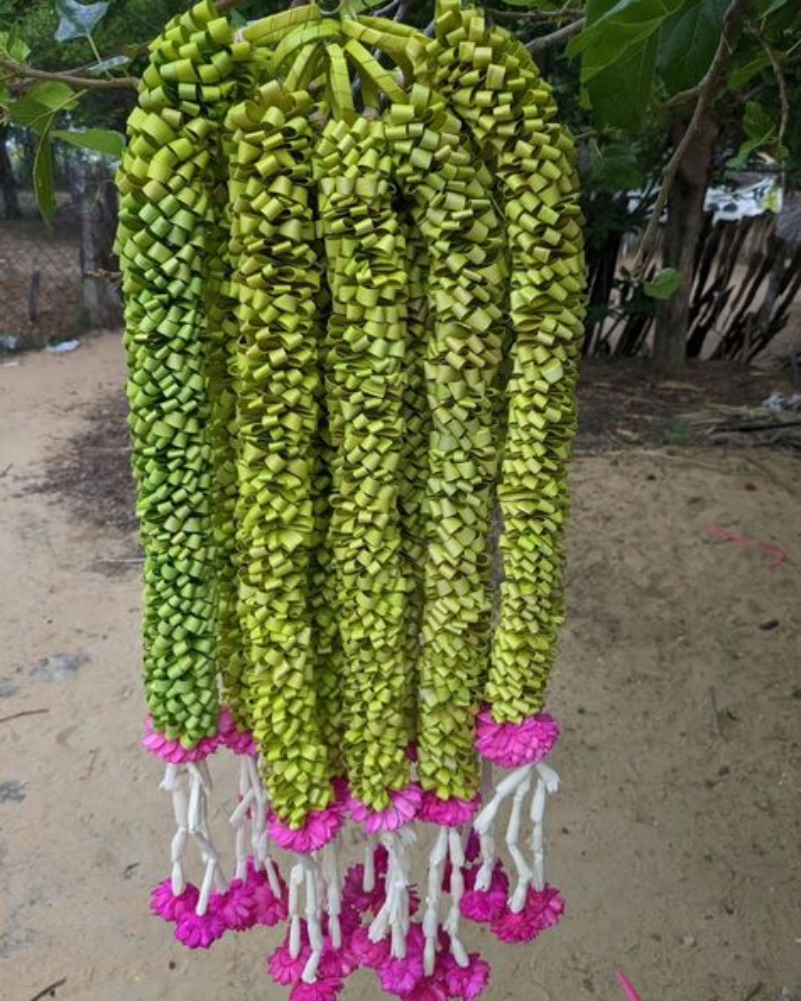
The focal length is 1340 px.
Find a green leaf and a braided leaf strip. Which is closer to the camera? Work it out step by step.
Green leaf: at (624, 88), depth ≈ 101.9 cm
Braided leaf strip: at (279, 438), depth ≈ 92.2 cm
Depths: 92.2 < 101.9
Closer to the camera: braided leaf strip
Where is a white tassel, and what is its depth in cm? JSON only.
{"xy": [435, 898], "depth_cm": 102.3}
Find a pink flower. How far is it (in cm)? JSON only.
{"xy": [516, 739], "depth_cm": 98.4}
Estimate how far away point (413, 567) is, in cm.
99.0
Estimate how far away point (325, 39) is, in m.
0.890
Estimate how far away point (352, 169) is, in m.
0.870
